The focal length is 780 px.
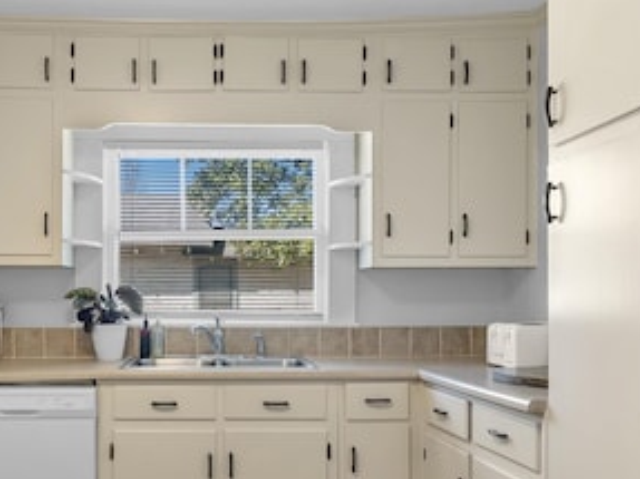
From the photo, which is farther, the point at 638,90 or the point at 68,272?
the point at 68,272

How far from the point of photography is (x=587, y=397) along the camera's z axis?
1.99 m

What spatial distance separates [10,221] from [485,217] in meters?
2.20

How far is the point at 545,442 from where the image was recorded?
88.0 inches

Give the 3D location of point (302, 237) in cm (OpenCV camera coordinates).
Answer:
(-10, -1, 391)

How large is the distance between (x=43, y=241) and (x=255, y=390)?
47.1 inches

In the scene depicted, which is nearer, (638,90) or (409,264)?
(638,90)

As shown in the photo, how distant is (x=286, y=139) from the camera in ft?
12.6

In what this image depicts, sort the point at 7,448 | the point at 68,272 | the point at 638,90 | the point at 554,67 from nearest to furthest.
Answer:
the point at 638,90
the point at 554,67
the point at 7,448
the point at 68,272

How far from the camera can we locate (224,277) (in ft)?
12.7

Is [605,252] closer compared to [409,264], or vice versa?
[605,252]

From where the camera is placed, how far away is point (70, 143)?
3.55 metres

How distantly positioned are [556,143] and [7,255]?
2378mm

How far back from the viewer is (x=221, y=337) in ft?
12.2

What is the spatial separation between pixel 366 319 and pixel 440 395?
931 mm

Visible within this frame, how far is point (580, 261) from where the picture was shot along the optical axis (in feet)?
6.70

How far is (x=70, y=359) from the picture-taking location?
359 cm

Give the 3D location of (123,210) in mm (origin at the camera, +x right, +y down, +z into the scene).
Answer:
(-982, -144, 3795)

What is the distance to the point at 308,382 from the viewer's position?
324 cm

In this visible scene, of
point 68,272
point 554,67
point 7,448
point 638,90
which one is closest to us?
point 638,90

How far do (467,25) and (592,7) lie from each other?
1.82 m

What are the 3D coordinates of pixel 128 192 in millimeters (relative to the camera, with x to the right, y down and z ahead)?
(-961, -233, 3803)

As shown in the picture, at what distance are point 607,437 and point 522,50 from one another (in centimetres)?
235
